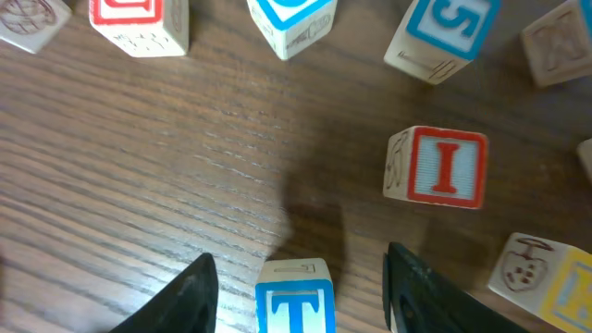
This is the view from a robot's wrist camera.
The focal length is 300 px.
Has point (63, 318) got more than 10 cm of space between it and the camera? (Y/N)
Y

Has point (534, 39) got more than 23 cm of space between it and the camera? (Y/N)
N

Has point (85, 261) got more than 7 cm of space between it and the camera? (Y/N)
Y

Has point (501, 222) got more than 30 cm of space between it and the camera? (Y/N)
N

